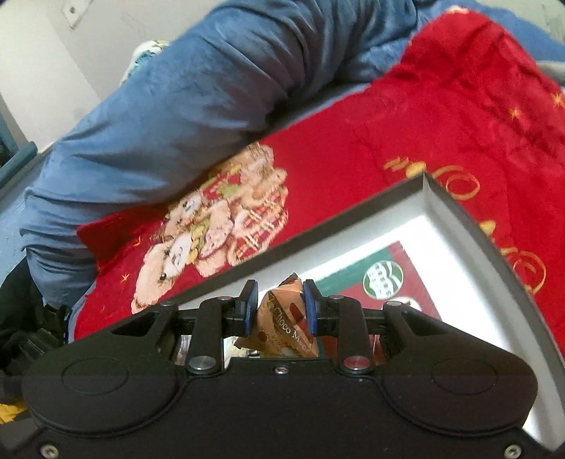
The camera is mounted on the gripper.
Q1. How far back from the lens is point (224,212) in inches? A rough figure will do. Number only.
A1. 15

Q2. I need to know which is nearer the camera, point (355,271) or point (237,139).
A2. point (355,271)

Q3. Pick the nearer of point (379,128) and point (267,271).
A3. point (267,271)

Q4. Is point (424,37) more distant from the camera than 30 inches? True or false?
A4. false

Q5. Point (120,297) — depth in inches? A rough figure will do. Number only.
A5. 15

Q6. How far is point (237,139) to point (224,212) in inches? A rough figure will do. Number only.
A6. 7

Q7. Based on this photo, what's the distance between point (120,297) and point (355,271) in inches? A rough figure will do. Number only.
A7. 16

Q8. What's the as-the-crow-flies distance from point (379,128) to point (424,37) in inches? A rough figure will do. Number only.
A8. 9

